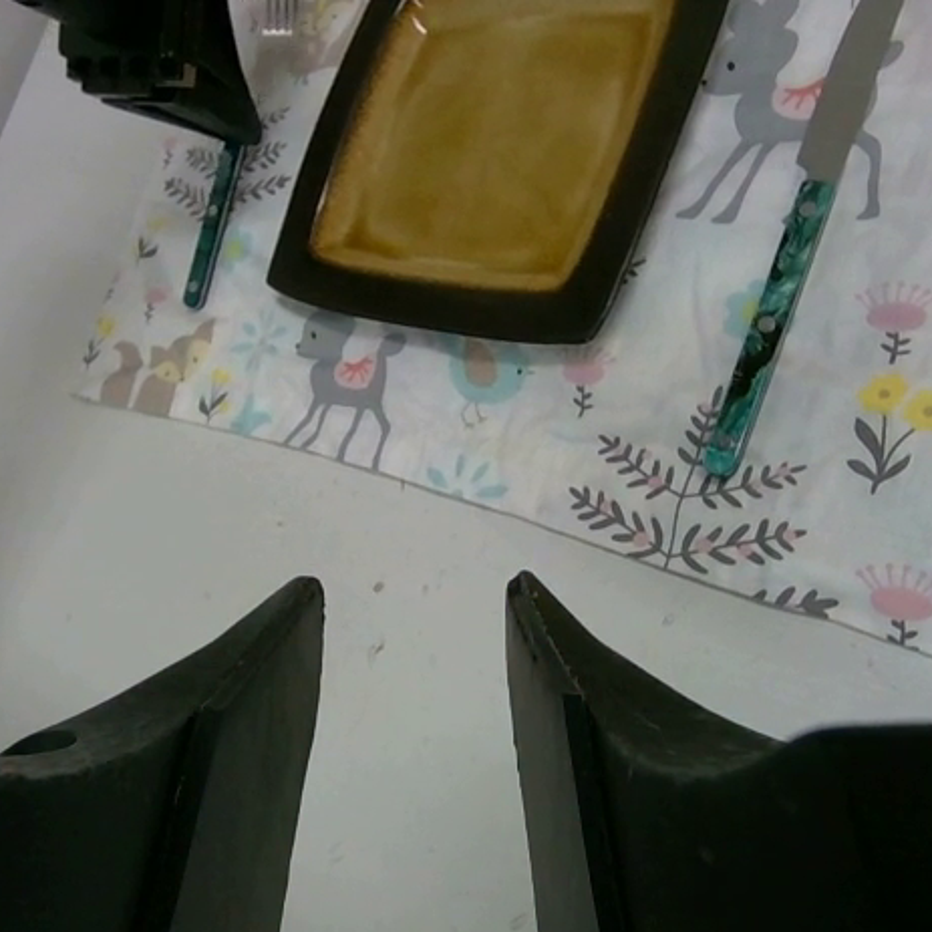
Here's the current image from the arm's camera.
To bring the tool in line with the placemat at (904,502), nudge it right.
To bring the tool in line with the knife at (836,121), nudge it right.
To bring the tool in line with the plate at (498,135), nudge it right.
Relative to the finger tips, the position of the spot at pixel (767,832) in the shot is lower.
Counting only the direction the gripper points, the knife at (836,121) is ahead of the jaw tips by 0.210 m.
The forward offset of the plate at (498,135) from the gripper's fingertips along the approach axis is 0.284 m.
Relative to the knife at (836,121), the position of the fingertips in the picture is lower.
